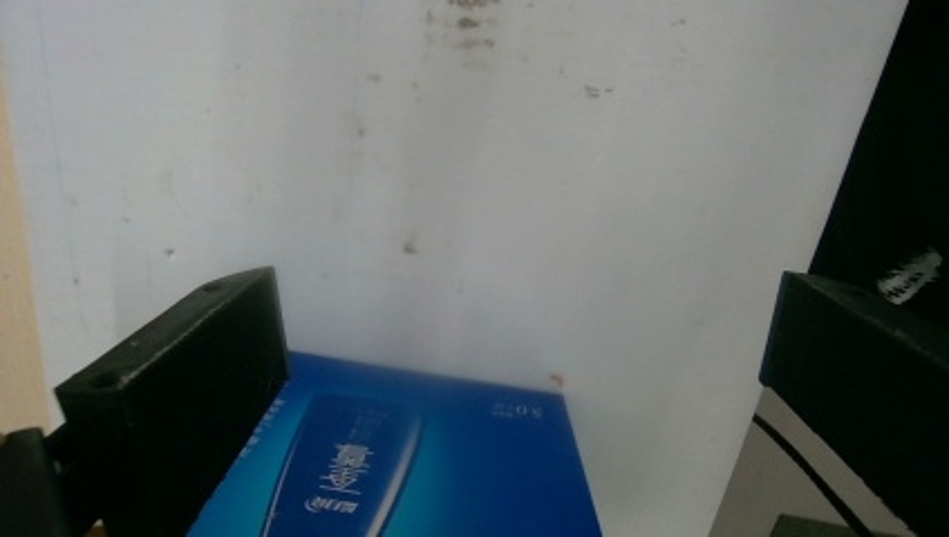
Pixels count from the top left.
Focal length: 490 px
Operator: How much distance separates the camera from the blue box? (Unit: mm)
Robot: 246 mm.
